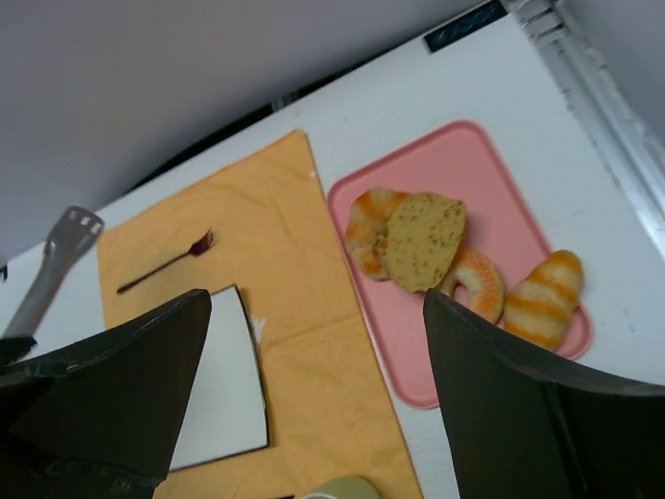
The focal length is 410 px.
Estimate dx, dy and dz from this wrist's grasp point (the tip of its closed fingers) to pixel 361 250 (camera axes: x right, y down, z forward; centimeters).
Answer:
(4.0, -2.3, 34.5)

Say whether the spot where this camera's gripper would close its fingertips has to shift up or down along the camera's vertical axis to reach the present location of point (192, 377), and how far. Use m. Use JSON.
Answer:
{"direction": "down", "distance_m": 0.024}

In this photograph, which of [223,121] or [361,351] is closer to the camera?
[361,351]

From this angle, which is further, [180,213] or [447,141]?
[180,213]

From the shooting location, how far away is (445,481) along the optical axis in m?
0.44

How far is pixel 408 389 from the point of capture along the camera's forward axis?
0.47 metres

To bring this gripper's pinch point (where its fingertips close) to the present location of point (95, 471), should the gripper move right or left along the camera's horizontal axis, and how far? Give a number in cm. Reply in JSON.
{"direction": "left", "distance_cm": 4.0}

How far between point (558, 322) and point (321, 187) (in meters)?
0.34

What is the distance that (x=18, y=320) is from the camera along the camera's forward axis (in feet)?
1.28

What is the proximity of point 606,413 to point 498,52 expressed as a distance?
0.58 m

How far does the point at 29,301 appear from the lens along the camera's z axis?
0.39 metres

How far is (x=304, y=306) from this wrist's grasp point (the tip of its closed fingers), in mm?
397

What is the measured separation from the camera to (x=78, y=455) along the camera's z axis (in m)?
0.07

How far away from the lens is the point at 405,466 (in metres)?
0.45

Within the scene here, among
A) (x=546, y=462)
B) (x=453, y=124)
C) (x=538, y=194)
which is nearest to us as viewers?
(x=546, y=462)

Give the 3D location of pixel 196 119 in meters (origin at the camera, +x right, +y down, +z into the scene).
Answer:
(-0.213, -0.214, 0.634)

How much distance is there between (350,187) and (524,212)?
0.22 m

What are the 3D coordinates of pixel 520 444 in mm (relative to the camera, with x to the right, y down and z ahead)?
(36, 37, 78)

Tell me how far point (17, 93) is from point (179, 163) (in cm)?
24.3

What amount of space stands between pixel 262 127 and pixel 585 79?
1.469 ft

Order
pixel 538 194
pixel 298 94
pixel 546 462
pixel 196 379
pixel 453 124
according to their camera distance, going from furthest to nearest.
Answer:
pixel 298 94, pixel 196 379, pixel 453 124, pixel 538 194, pixel 546 462

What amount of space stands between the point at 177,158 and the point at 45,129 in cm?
19.4

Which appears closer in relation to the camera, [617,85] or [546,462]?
[546,462]

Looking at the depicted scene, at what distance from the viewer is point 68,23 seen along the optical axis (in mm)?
441

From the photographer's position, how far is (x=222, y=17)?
483mm

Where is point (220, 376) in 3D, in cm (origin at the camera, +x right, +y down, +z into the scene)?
(-15.4, 16.6, 55.7)

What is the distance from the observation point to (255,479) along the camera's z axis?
51.2 cm
